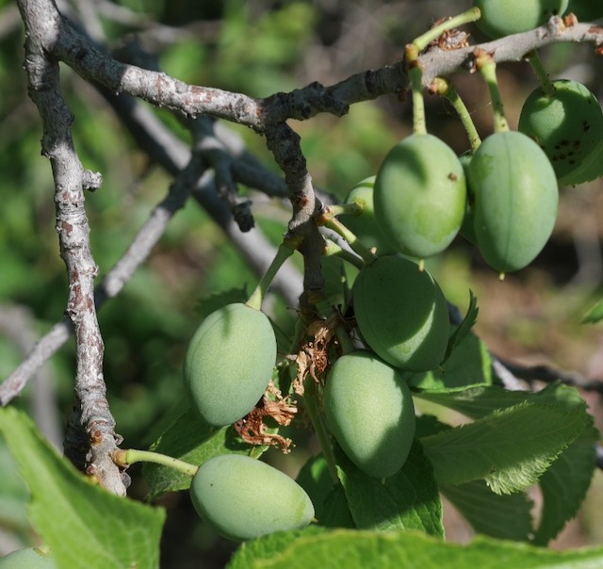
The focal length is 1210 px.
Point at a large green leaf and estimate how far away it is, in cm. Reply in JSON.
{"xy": [504, 447], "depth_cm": 23.1}
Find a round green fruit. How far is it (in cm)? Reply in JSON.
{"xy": [513, 199], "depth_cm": 18.9}
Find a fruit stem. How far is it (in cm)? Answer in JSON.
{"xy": [319, 427], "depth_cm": 23.7}
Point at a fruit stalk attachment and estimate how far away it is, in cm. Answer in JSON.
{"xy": [152, 458], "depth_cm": 21.3}
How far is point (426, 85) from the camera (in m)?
0.203
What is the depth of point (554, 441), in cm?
22.4
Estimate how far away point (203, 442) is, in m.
0.236
